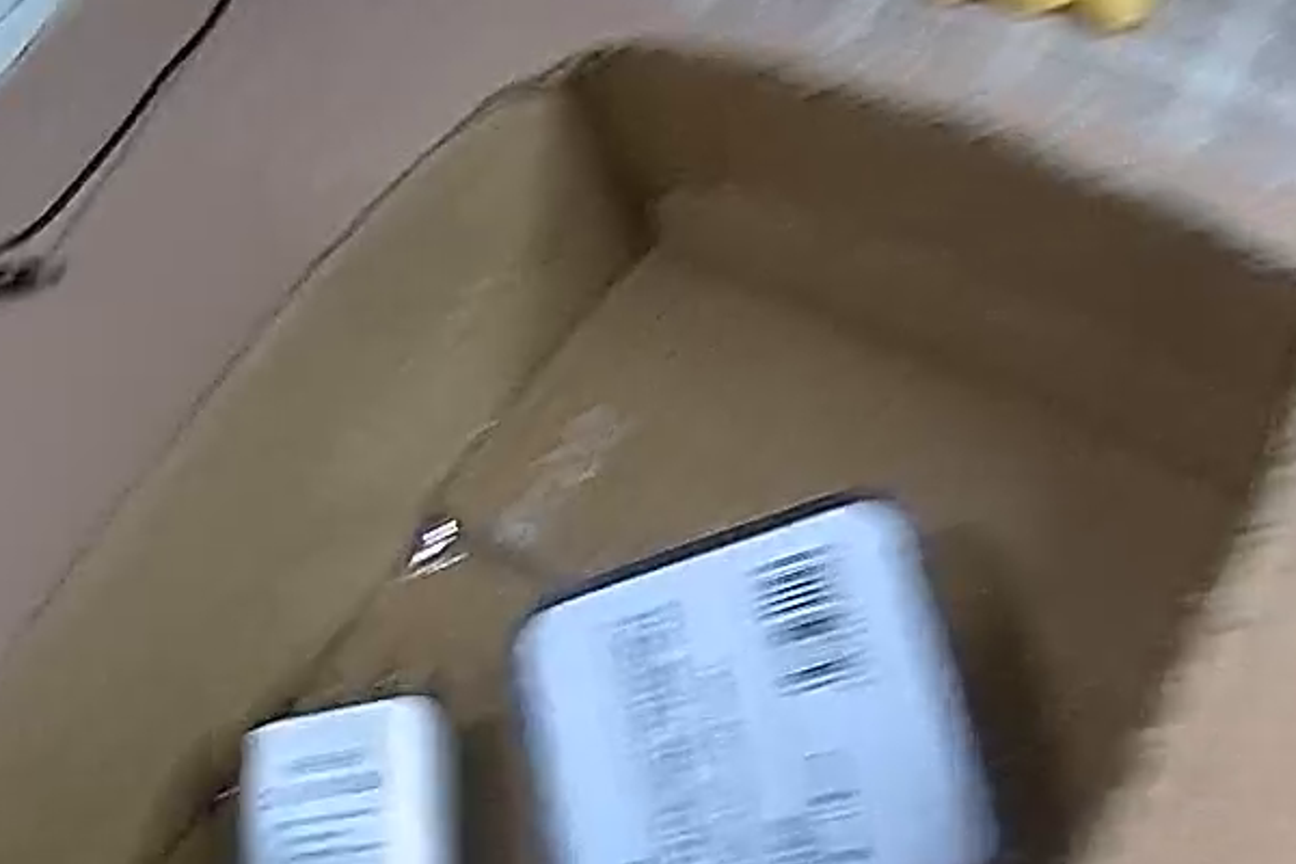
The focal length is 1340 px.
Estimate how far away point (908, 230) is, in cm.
24.2
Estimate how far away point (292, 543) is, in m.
0.263
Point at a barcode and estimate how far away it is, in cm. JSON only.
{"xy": [806, 623], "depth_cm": 21.2}
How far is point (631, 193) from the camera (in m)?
0.289
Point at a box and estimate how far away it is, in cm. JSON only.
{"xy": [662, 301], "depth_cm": 28.9}
